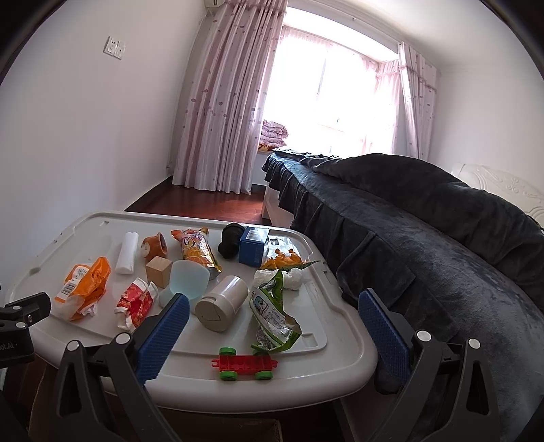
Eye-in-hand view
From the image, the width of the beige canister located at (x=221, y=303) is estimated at 4.5 centimeters.
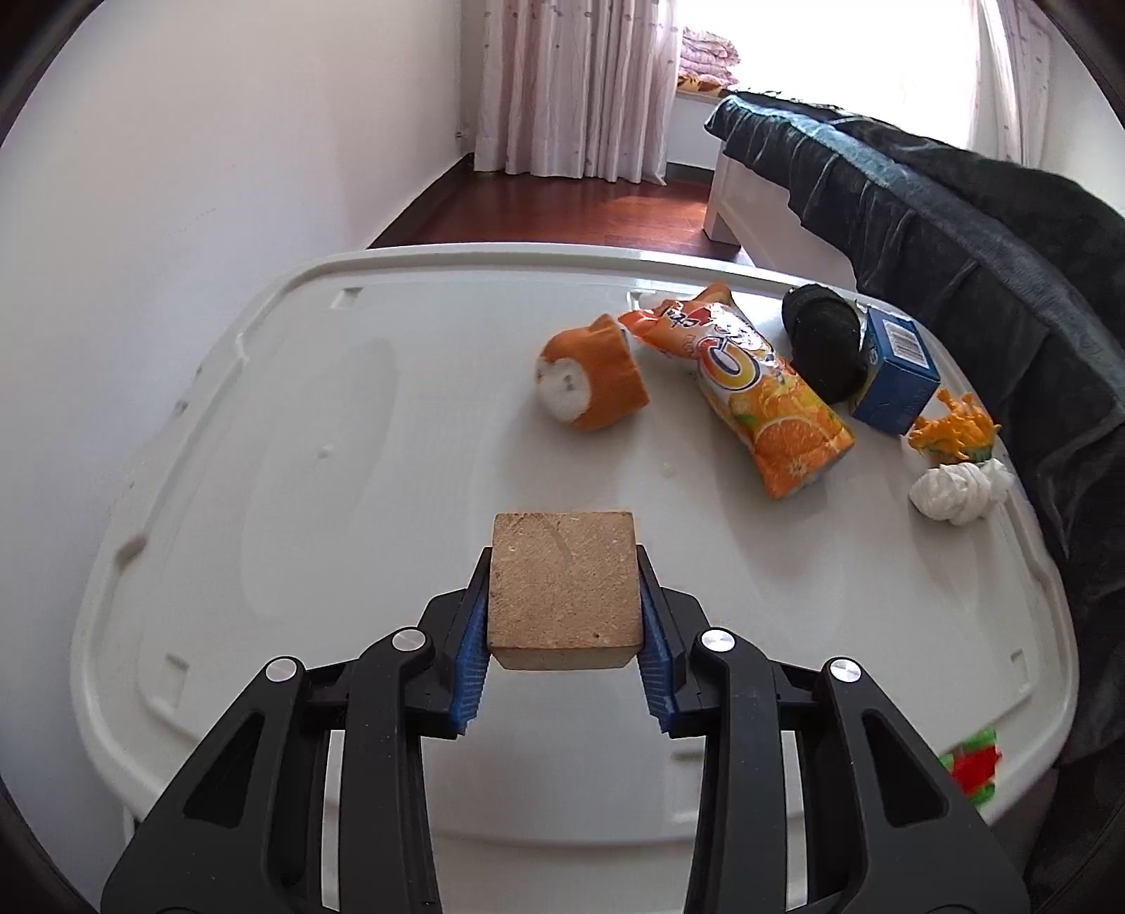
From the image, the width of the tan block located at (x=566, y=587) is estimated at 3.4 centimeters.
